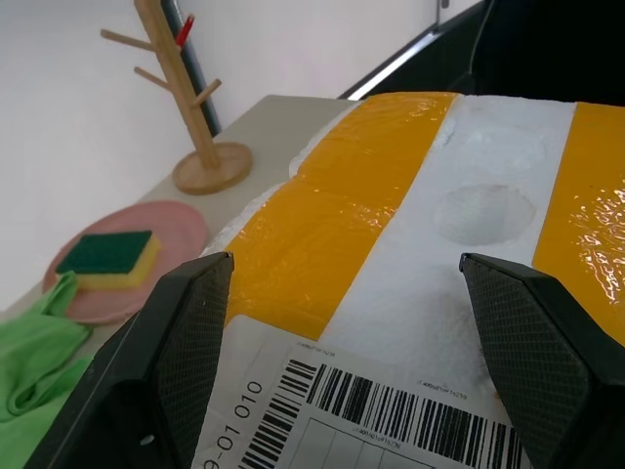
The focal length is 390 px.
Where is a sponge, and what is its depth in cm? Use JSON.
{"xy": [108, 256], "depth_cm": 43.8}
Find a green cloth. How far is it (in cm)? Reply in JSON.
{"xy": [28, 352], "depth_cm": 35.0}
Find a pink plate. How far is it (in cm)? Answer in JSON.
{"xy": [187, 230], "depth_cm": 47.3}
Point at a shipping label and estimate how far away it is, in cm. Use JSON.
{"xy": [372, 409], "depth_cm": 9.3}
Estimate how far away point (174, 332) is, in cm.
6.6
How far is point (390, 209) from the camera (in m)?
0.14
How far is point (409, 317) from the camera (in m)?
0.11
